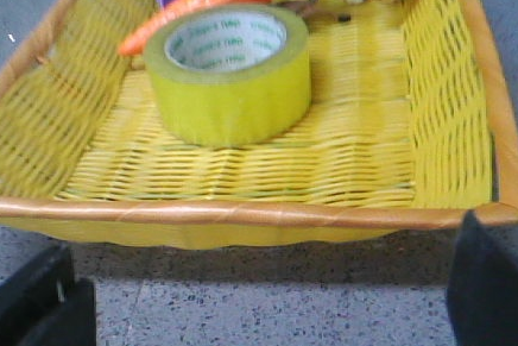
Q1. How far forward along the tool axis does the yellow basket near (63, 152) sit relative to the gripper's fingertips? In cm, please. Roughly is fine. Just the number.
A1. 24

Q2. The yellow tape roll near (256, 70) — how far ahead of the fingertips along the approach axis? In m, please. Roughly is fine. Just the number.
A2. 0.25

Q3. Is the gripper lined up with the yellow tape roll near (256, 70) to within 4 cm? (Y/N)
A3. Y

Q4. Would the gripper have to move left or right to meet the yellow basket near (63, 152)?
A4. left

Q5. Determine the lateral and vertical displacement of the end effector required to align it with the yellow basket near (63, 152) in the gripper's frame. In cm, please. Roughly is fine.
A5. left: 12 / down: 8

